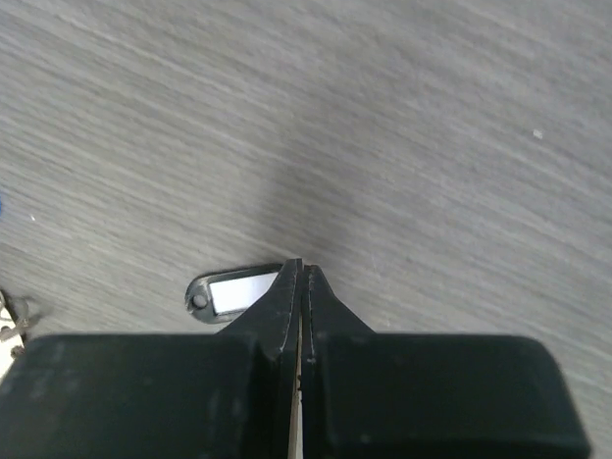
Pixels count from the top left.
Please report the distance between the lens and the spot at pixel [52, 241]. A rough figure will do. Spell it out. sixteen centimetres
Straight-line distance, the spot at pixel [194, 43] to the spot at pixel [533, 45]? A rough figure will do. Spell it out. thirteen centimetres
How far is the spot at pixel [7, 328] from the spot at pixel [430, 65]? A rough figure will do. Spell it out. twenty-one centimetres
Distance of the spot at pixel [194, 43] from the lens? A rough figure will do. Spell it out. fifteen centimetres
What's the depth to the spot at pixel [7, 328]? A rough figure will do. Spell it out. sixteen centimetres
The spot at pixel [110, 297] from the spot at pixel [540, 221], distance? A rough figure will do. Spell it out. nineteen centimetres
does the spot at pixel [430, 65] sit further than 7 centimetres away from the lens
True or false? true
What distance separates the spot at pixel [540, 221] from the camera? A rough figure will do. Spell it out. sixteen centimetres
